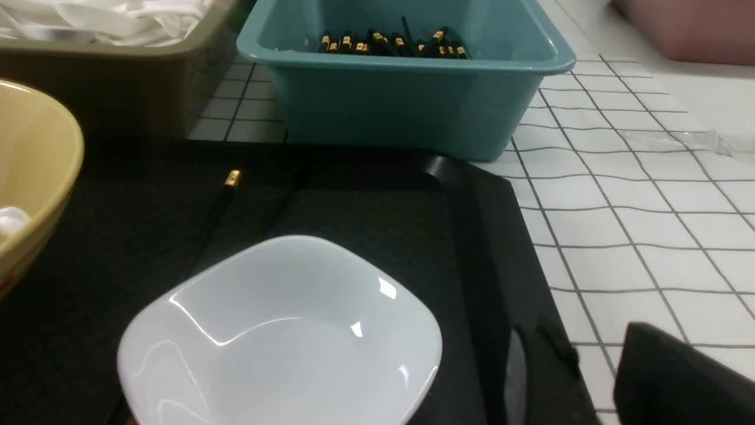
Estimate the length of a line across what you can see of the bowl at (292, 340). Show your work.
True size ≈ 14.6 cm
Edges: (125, 330), (439, 330)
Apparent size = 439 - 125 = 314 px
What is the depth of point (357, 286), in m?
0.287
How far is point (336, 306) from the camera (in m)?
0.290
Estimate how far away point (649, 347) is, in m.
0.097
